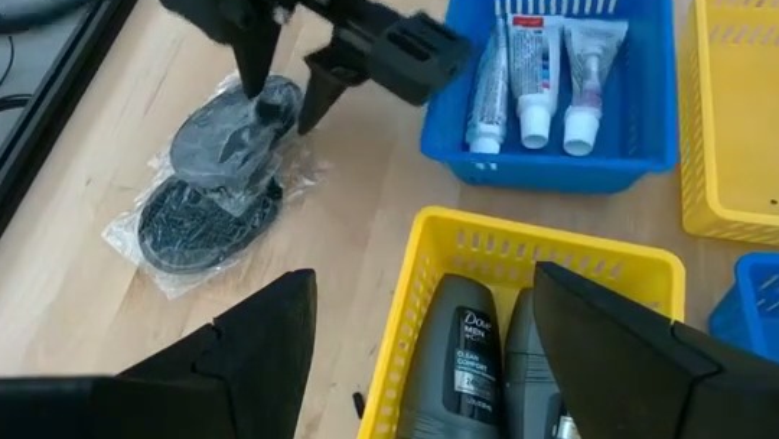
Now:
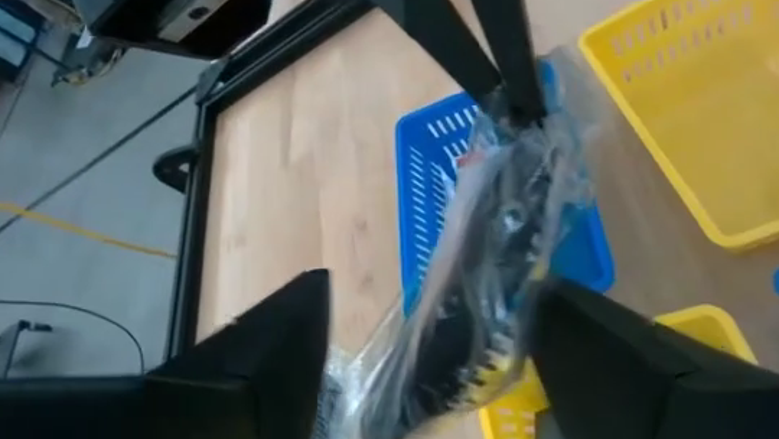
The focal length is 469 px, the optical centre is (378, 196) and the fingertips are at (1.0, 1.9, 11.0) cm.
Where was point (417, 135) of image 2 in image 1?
out of view
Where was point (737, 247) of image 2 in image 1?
[721, 222]
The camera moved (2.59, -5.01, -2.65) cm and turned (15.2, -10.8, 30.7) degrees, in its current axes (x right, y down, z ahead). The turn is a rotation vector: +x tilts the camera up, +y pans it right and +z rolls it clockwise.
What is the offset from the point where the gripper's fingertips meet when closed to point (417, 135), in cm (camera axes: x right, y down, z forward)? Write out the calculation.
Same point in image 1: out of view, so can't triangulate
Depth by eye ≈ 33.8 cm
Right of the camera = (x − centre x) × depth / focal length = (417 − 378) × 33.8 / 469 = 2.8 cm
Down from the camera = (y − centre y) × depth / focal length = (135 − 196) × 33.8 / 469 = -4.4 cm
Offset = (right, down, depth) − fingertips = (2.8, -4.4, 33.8) − (1.0, 1.9, 11.0) = (1.8, -6.3, 22.8) cm
Between the fingers? no
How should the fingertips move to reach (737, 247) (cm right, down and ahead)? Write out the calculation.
Same point in image 1: (721, 222)
Lens distortion: small
Corrected for the turn = (721, 222) rotated by (-15.2, 10.8, -30.7) degrees = (866, 120)
Parallax in x = 866 − 737 = 129 px
Pixels from centre = 866 − 378 = 488 px
Depth = (focal length × move right − pixels from centre × move ahead) / parallax = (469 × 2.59 − 488 × (-2.65)) / 129 = (1214.71 − (-1293.2)) / 129 = 2507.91 / 129 = 19.4 cm
Right of the camera ≈ 15.1 cm
Down from the camera ≈ 2.1 cm
Offset = (right, down, depth) − fingertips = (15.1, 2.1, 19.4) − (1.0, 1.9, 11.0) = (14.1, 0.2, 8.4) cm
Between the fingers? no
